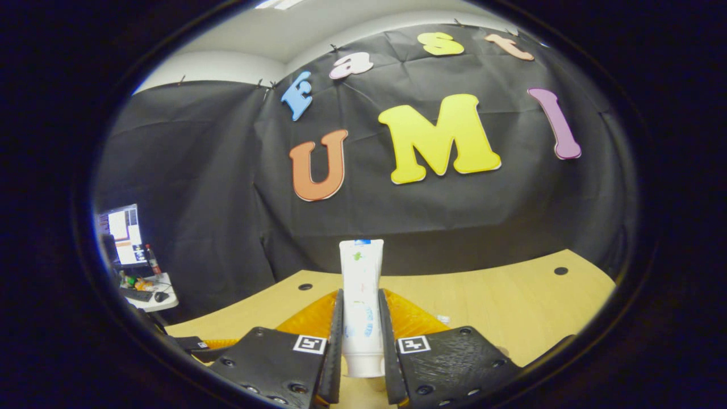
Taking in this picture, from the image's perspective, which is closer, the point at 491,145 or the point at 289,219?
the point at 491,145

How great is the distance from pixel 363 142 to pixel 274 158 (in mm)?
530

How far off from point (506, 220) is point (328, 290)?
24.34 inches

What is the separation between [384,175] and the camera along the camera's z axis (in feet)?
2.002

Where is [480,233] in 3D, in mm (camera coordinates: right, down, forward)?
(345, 86, 463)

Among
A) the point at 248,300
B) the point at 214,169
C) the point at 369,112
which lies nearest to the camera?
the point at 248,300

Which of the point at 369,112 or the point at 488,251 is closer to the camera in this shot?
the point at 488,251

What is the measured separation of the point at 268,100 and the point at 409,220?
4.447 ft

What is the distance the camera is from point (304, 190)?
77.1 centimetres

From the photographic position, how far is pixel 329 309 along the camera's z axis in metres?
0.104

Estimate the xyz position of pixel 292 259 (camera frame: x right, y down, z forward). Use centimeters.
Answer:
(-34.4, 27.2, 78.2)

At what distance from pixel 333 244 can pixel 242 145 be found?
922 millimetres

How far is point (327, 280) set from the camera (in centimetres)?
62.4

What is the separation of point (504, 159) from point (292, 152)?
2.947 ft

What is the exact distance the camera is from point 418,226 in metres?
0.547

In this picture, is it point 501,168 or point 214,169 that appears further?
point 214,169

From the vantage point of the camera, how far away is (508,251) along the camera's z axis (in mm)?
428

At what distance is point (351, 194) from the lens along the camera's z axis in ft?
2.184

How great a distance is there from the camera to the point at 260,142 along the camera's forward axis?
0.925 meters

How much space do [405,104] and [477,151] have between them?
0.335 metres

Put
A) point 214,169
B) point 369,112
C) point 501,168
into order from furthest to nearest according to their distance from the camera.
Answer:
point 214,169 → point 369,112 → point 501,168

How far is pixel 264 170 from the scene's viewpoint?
86.1 centimetres

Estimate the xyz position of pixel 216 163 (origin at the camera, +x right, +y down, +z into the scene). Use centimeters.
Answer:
(-84.9, -28.9, 73.9)
